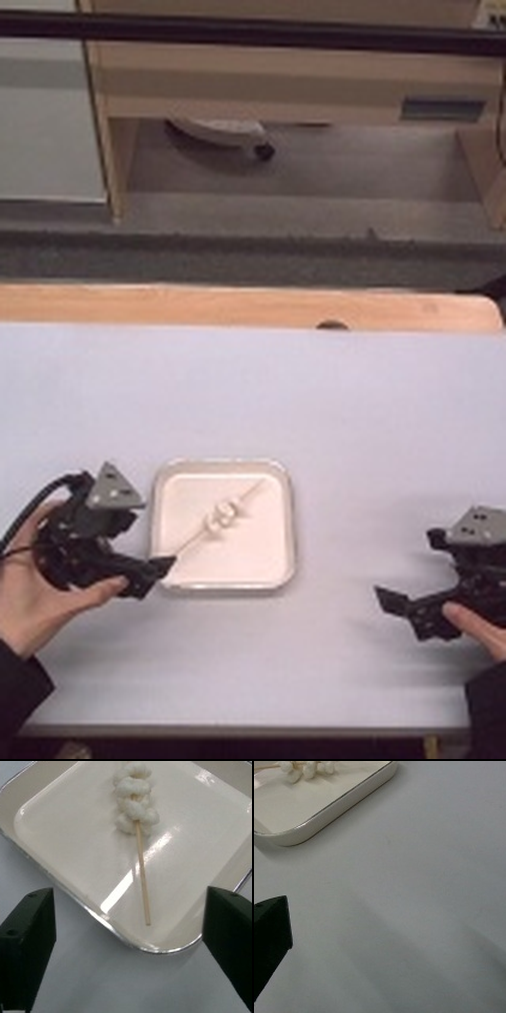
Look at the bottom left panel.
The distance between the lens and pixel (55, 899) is 15.4 cm.
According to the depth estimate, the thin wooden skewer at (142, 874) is 16.5 cm from the camera.
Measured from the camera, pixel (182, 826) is 18.1 cm away.
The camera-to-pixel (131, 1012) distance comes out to 13.5 cm.
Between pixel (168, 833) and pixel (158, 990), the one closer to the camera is pixel (158, 990).
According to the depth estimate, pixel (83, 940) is 14.7 cm from the camera.
